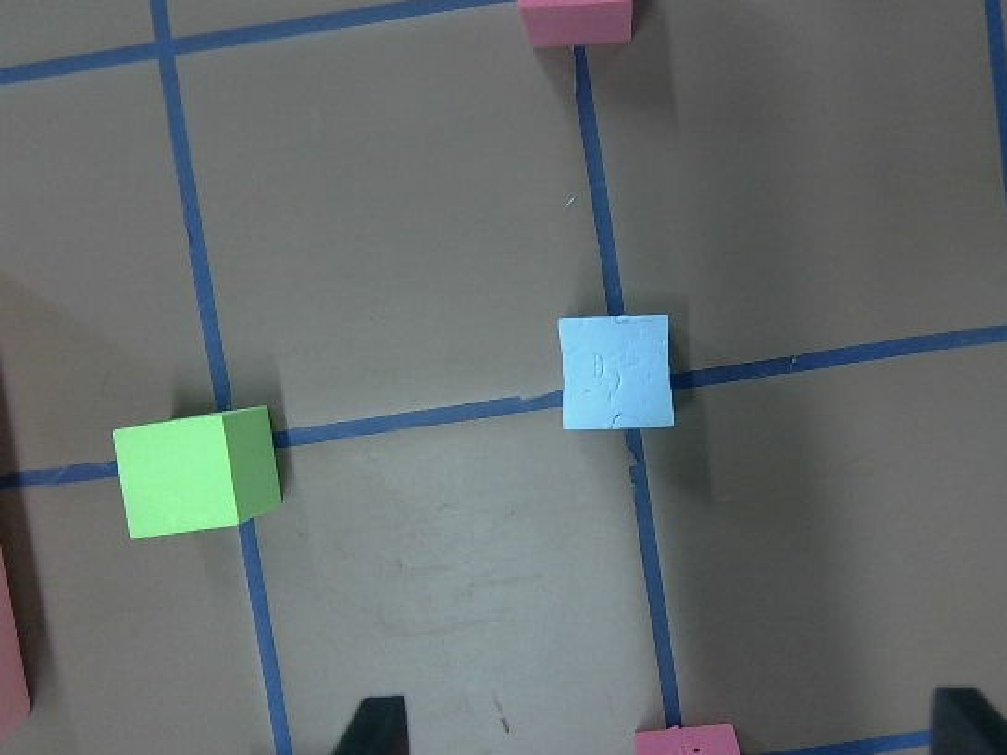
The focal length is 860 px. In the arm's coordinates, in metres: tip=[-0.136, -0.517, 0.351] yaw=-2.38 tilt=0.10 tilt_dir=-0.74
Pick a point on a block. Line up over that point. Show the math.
Block: pixel (198, 472)
Where the gripper would land: (628, 491)
Error right in the picture ≈ -0.230 m
Error up in the picture ≈ 0.021 m
Picture right, in the arm's axes = (cos(yaw), sin(yaw)) = (cos(-2.38), sin(-2.38)) = (-0.724, -0.690)
Picture up, in the arm's axes = (-sin(yaw), cos(yaw)) = (0.690, -0.724)
Move = error right × picture right + error up × picture up = -0.230 × (-0.724, -0.690) + 0.021 × (0.690, -0.724) = (0.181, 0.143) m
Goal = tip + move = (-0.136, -0.517) + (0.181, 0.143) = (0.045, -0.374) m
Distance to move = √(0.181² + 0.143²) = 0.231 m
Lined up before moving (within 0.02 m)? 0.231 ≥ 0.02, so no
